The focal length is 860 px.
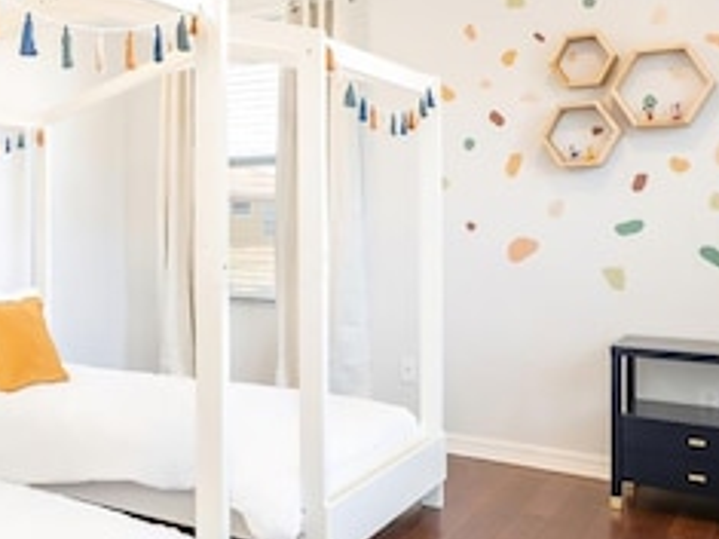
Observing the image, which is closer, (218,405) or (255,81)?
(218,405)

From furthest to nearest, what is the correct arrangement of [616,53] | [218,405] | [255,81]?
[255,81] → [616,53] → [218,405]

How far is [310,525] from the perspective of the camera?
8.84 feet

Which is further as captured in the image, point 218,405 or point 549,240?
point 549,240

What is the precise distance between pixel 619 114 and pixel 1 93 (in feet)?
9.66

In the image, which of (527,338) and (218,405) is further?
(527,338)

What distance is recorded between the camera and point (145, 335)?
511 centimetres

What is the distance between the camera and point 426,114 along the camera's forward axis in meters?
3.49

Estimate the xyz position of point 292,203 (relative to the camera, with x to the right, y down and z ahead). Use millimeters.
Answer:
(-362, -328, 4328)

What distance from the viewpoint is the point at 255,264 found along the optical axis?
15.8ft

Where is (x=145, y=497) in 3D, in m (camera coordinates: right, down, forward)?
(-0.78, 0.82, 3.01)

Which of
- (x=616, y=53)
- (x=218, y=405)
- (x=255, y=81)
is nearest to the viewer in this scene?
(x=218, y=405)

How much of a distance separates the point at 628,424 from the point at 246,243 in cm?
222

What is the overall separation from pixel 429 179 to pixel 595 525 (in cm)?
148

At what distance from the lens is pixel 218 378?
82.6 inches

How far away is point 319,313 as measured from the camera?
107 inches

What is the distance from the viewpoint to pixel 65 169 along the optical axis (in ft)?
15.3

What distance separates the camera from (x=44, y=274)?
4.24 m

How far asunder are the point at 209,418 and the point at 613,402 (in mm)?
2107

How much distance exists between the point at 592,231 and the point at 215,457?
2488 mm

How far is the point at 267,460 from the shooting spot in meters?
2.78

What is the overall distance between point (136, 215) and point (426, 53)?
1979 mm

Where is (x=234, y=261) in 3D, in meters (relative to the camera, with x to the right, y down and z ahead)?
(-0.74, -0.04, 4.86)
